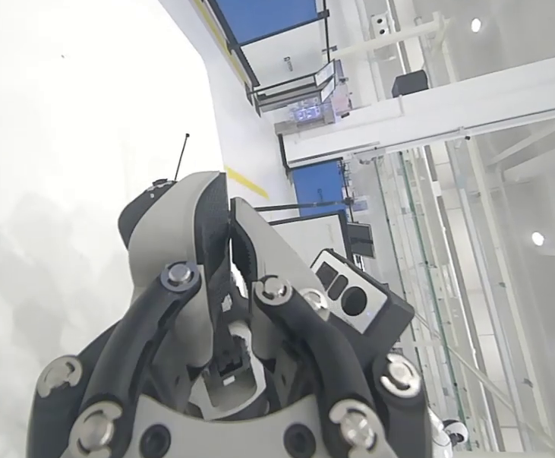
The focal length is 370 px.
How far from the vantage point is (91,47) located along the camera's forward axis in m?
0.312

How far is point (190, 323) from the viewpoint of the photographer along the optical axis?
0.294 ft

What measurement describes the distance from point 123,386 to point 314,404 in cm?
3.7

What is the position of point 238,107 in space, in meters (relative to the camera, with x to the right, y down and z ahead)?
(-0.360, -1.125, 3.047)

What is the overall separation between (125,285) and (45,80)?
19.7 centimetres

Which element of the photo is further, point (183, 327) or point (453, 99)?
point (453, 99)

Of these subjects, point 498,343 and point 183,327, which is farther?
point 498,343

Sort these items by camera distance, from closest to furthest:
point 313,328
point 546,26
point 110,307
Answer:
point 313,328
point 110,307
point 546,26

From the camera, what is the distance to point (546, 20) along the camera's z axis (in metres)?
3.109

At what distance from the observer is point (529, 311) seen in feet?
13.674

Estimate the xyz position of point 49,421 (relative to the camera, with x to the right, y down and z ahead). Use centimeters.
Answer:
(-4.4, 3.7, 6.3)

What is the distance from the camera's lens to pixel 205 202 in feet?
0.348

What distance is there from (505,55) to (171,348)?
14.832 ft

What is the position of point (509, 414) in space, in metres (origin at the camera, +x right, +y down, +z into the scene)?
(2.632, 2.112, 4.553)

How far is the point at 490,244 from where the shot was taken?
443.5cm

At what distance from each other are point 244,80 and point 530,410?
4747 millimetres

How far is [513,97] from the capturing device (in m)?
3.084

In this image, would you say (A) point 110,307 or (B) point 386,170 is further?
(B) point 386,170

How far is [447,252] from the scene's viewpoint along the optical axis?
4763 mm

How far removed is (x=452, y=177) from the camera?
4667 millimetres

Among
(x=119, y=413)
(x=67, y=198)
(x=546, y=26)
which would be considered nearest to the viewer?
(x=119, y=413)

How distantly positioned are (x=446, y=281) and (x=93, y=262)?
5140 millimetres

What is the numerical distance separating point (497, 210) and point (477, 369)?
6.507 ft
